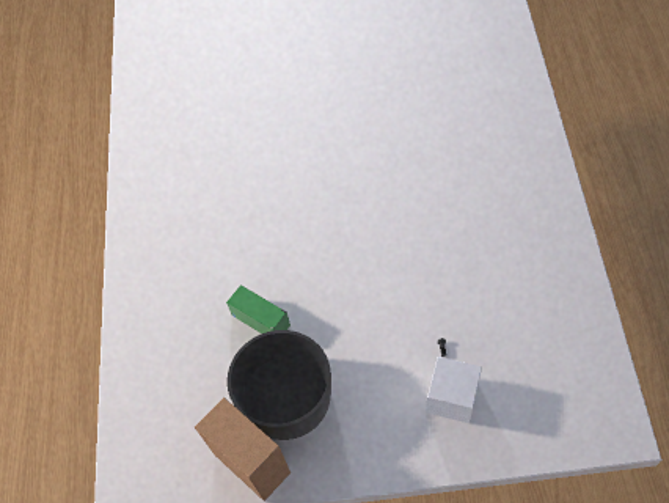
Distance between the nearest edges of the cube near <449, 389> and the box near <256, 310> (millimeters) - 226 mm
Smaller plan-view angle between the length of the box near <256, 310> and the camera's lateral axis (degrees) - 35 deg
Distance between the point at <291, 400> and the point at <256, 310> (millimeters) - 138 mm
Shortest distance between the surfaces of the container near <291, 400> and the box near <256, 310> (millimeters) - 18 mm
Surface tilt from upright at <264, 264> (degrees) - 90 deg
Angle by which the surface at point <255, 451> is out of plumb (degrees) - 90 deg
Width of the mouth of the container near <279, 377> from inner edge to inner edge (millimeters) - 130 mm
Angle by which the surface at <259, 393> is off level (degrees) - 0 deg
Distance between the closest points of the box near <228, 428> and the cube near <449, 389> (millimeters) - 204 mm
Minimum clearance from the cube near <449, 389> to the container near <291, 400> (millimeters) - 130 mm
